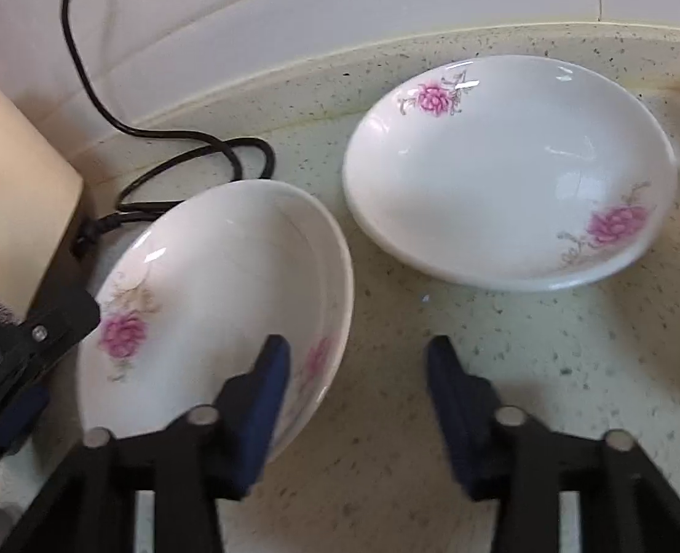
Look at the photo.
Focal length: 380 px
### Distance from camera: which is greater, the spot at pixel [240, 423] or the spot at pixel [180, 364]?
the spot at pixel [180, 364]

### I'd like the distance from the camera to the spot at pixel [487, 285]. [cm]
approximately 11.1 cm

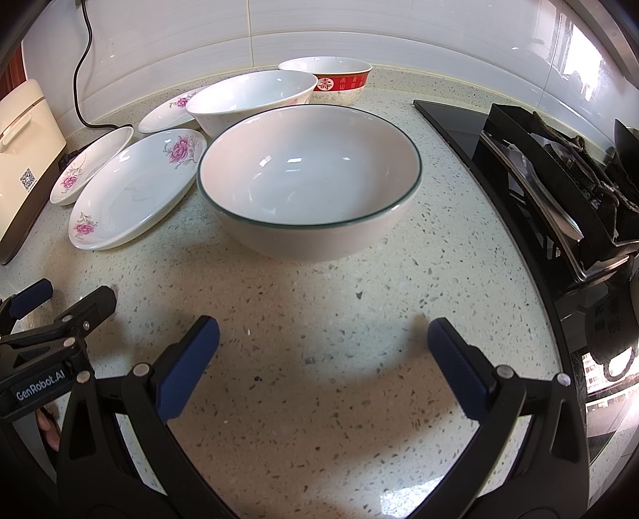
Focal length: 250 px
### Distance from camera: which is greater, the spot at pixel [157, 323] or the spot at pixel [520, 224]?
the spot at pixel [520, 224]

### I'd like the distance from the camera to the spot at pixel [456, 249]. [cm]
approximately 14.5 cm

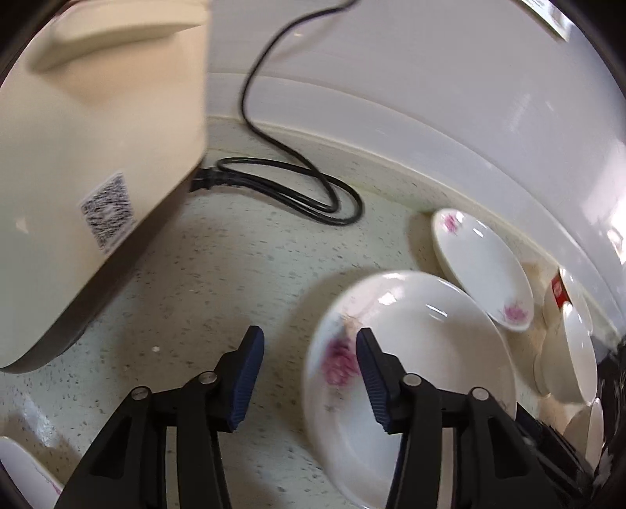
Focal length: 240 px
### Distance from camera: which is greater, the spot at pixel [241, 365] or the spot at pixel [189, 346]?
the spot at pixel [189, 346]

### I'd like the distance from the camera to the spot at pixel [266, 362]. [cm]
approximately 11.8 cm

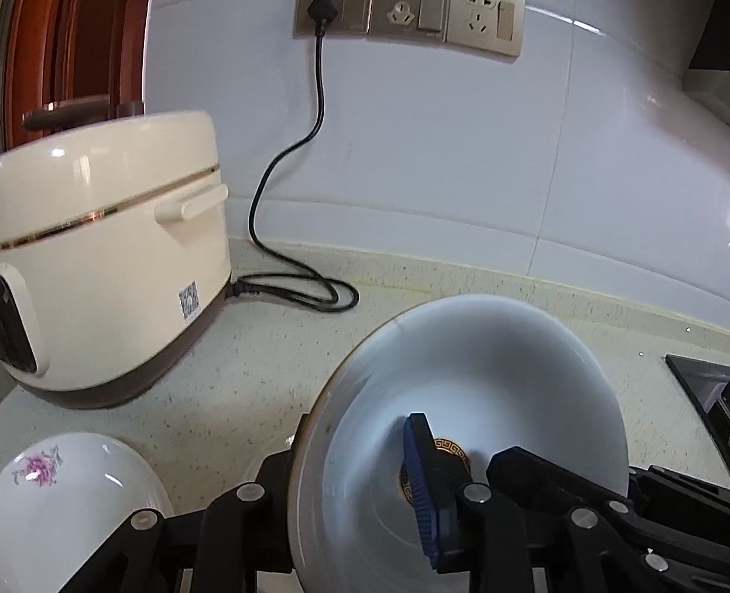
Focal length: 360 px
### Distance from camera: which is greater, the spot at pixel [583, 261] or the spot at pixel [353, 508]?
the spot at pixel [583, 261]

### I'd like the distance from the camera to the spot at pixel [295, 72]. [cm]
approximately 36.2 cm

